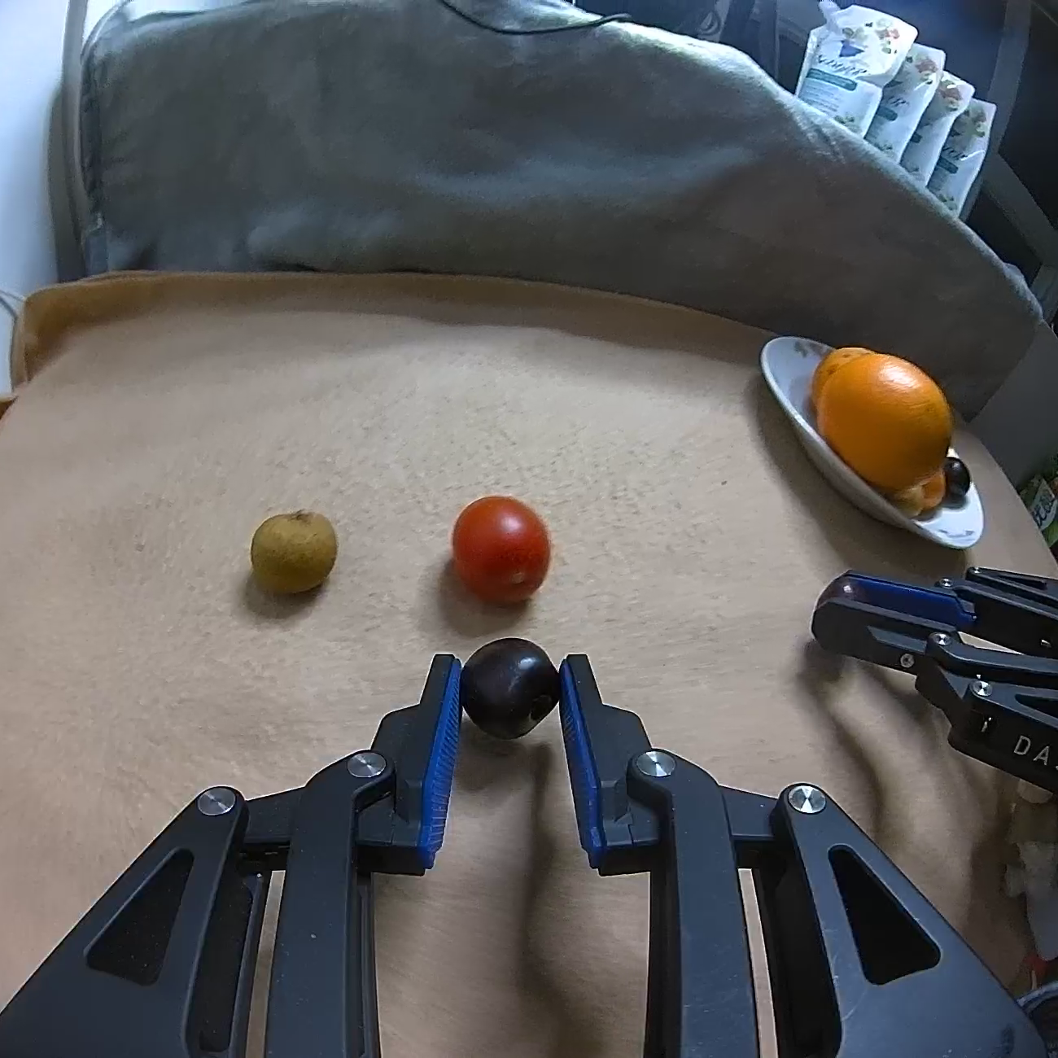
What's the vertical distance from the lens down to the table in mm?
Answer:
131
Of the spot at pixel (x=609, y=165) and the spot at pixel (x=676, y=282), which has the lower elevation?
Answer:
spot at pixel (x=676, y=282)
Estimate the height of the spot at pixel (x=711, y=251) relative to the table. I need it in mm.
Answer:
65
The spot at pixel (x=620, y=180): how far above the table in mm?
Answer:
91
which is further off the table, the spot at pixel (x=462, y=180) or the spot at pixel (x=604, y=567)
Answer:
spot at pixel (x=462, y=180)
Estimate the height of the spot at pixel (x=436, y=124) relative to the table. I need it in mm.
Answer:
105
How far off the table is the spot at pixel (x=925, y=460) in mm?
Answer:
60
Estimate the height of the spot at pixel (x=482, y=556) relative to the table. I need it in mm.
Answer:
17
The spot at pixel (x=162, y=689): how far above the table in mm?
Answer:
0
